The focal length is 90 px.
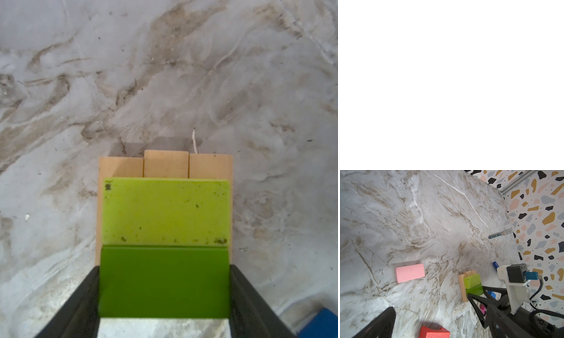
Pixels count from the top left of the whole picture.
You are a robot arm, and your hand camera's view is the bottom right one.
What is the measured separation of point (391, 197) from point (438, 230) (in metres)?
0.14

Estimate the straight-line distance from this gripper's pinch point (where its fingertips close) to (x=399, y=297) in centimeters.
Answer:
14.0

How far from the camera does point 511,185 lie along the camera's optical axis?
68.8 centimetres

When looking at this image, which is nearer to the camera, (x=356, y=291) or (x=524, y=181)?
(x=356, y=291)

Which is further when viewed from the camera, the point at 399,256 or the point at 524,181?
the point at 524,181

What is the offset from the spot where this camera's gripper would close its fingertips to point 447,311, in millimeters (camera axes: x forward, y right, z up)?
(158, -1, -89)

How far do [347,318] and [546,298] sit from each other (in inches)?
36.11

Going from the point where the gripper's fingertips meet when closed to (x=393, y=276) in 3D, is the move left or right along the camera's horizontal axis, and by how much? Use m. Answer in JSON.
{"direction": "left", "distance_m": 0.113}

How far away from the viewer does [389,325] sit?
76 millimetres

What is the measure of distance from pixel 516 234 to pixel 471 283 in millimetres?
615

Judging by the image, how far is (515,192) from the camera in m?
0.69

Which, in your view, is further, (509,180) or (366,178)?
(509,180)

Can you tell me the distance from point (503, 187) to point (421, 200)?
2.187ft

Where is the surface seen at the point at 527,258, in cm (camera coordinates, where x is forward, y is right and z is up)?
(68.6, 49.4, -3.2)

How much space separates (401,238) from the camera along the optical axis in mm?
213

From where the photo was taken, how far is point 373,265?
0.17 m

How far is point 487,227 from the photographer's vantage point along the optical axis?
47.8 cm

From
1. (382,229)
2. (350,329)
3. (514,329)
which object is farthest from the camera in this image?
(382,229)

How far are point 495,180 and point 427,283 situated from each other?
0.69 metres

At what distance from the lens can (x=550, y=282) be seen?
62.2cm

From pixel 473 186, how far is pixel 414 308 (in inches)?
20.55

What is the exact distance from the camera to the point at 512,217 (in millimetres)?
723

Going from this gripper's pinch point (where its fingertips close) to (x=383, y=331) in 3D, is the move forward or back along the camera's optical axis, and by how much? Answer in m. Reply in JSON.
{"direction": "back", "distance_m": 0.022}

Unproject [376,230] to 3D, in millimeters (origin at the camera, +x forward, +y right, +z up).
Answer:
(184, -159, 45)

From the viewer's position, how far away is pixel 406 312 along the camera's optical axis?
187 mm

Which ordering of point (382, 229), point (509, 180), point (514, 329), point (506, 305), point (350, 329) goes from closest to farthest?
point (514, 329), point (350, 329), point (382, 229), point (506, 305), point (509, 180)

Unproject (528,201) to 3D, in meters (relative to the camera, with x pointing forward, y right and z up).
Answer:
(0.656, 0.467, 0.299)
